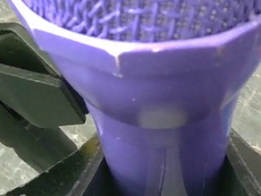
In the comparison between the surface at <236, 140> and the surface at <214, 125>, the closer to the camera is the surface at <214, 125>.
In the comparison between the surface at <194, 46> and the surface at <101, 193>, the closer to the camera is the surface at <194, 46>.
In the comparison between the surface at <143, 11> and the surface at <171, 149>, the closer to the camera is the surface at <143, 11>.
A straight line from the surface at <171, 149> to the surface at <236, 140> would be 36 millimetres long.
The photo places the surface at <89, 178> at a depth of 90 millimetres.
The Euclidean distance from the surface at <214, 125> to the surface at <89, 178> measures 31 millimetres.
